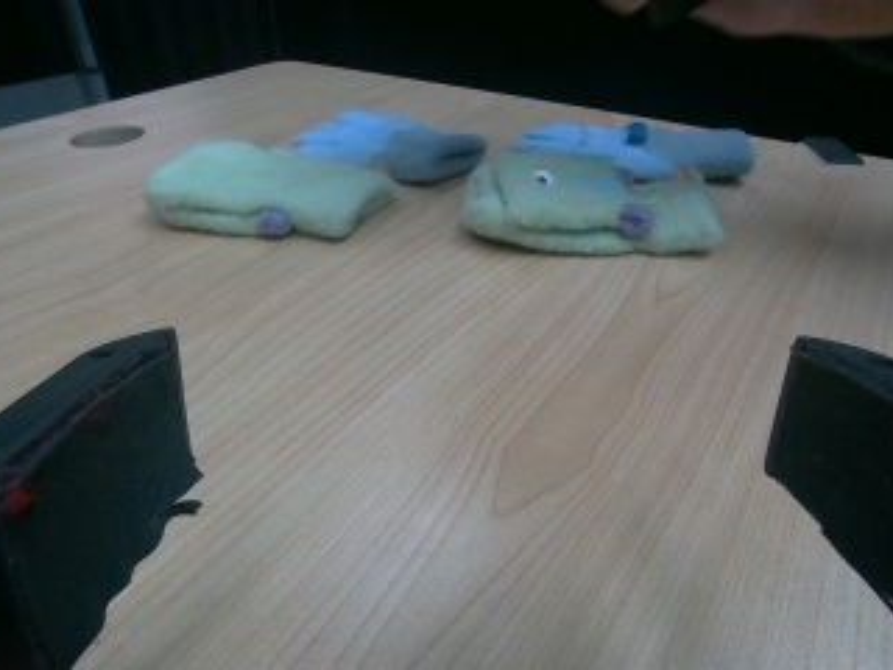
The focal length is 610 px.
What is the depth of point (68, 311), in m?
0.241
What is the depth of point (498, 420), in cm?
18.8
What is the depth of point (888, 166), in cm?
37.3
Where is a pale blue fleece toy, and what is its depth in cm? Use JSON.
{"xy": [648, 152], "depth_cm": 35.1}
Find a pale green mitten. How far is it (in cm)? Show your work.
Pixel: (235, 188)
Edge pixels: (149, 180), (388, 203)
Size in pixels = √((388 − 149)² + (203 − 180)²) = 240 px
Actual size ≈ 11.7 cm
Distance from the camera = focal length × actual size ÷ size in pixels = 610 × 11.7 ÷ 240 = 29.7 cm
